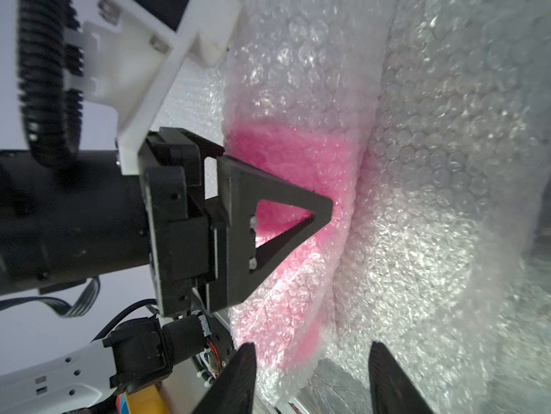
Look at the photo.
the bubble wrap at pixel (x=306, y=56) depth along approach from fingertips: 7.9 centimeters.
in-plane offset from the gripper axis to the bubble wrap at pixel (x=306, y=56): Left: 0.3 centimeters / up: 9.9 centimeters.
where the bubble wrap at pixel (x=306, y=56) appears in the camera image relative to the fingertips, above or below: Above.
